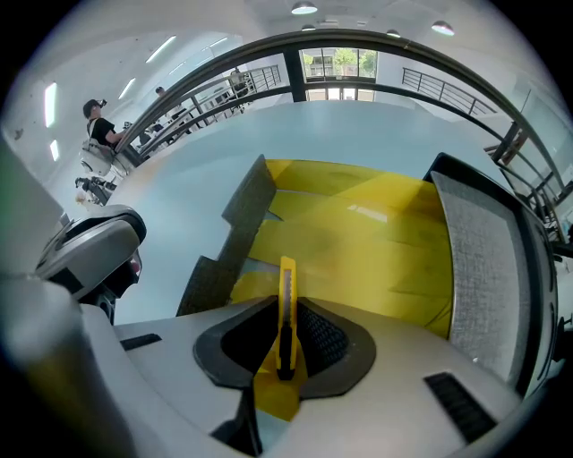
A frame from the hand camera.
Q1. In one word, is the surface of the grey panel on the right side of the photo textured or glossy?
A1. Textured

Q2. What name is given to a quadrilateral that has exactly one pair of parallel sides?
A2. A trapezoid (or trapezium)

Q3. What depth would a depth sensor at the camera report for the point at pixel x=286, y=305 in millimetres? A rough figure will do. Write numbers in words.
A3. One hundred one millimetres.

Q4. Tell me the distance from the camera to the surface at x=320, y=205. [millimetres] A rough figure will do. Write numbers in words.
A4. One hundred forty-nine millimetres.

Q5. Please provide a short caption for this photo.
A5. Gripper above a pale tabletop indoors

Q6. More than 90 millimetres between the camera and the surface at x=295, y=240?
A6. Yes.

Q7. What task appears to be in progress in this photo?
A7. Manipulating a yellow item with a gripper

